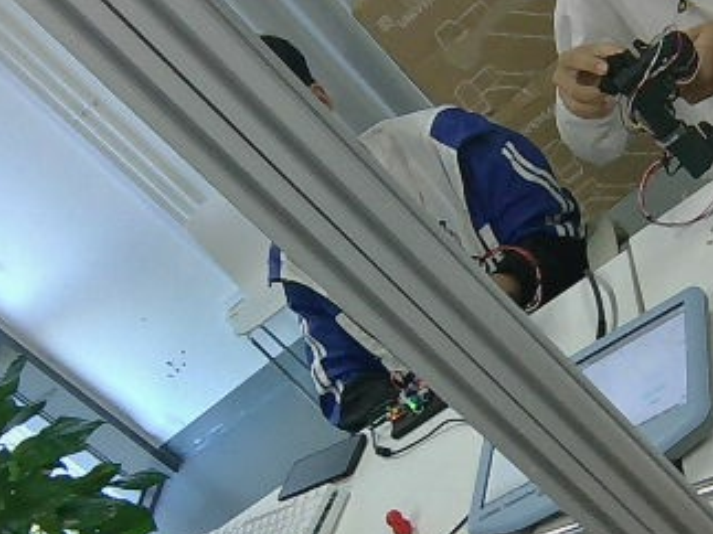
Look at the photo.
* **camera depth of point [491, 25]:** 9.5 ft
* **3D distance between point [590, 347] and point [711, 287]:** 0.5 ft
* **how much farther point [323, 347] is than point [374, 179]:** 4.1 ft
